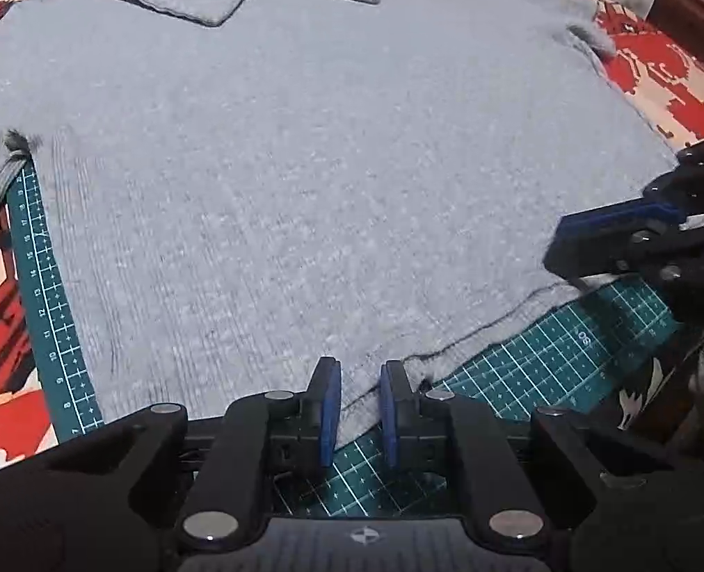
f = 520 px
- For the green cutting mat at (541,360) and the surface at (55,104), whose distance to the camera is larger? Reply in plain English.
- The surface at (55,104), I'd say.
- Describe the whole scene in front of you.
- A light grey knitted garment is spread out over a green cutting mat marked with white grid lines and numbers. Under the mat is a patterned fabric with red, cream and dark areas. My dark gripper, with blue pads on its jaws, is at the bottom near the garment's edge, and part of another dark gripper with a blue pad reaches in from the right.
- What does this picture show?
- It shows a grey knitted garment laid out on a green gridded mat, with dark, blue-padded grippers near its edge.
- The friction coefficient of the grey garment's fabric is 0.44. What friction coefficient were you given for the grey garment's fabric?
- 0.44
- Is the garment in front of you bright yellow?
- No, the garment is light grey.
